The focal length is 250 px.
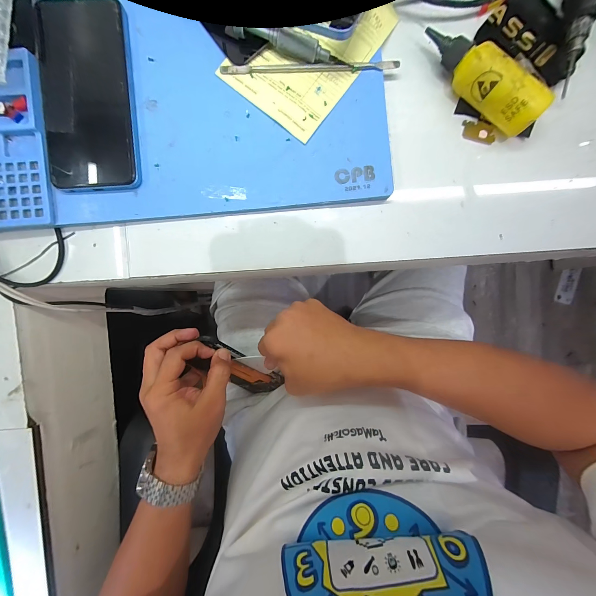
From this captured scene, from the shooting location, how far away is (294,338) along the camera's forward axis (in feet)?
0.780

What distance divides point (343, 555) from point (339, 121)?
0.360 meters

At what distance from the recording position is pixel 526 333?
103.6 centimetres

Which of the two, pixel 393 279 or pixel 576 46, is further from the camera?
pixel 393 279

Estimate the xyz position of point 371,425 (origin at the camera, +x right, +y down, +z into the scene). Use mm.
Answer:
(79, 137, 271)

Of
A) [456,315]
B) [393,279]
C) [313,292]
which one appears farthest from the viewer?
[313,292]

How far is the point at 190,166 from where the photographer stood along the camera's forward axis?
0.238 metres

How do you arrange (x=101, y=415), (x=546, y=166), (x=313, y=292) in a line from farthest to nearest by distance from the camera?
1. (x=313, y=292)
2. (x=101, y=415)
3. (x=546, y=166)

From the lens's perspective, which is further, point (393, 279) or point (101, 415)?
point (393, 279)

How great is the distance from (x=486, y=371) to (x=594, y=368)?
54.33 inches

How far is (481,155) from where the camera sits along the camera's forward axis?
0.834 ft

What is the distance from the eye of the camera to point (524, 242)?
0.834 feet

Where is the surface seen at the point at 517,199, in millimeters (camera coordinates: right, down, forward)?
(215, -97, 248)

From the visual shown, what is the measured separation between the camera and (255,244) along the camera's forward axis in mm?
245

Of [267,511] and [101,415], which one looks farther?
[101,415]

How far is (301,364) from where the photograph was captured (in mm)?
237

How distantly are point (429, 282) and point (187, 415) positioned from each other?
419 mm

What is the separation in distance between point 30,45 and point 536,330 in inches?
60.41

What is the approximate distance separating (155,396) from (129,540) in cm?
15.1

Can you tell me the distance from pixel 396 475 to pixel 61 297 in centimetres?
40.1

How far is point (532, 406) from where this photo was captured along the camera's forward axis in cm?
22.3

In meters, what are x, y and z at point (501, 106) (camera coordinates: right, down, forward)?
(0.179, -0.168, 0.223)

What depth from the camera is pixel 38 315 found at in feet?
0.865
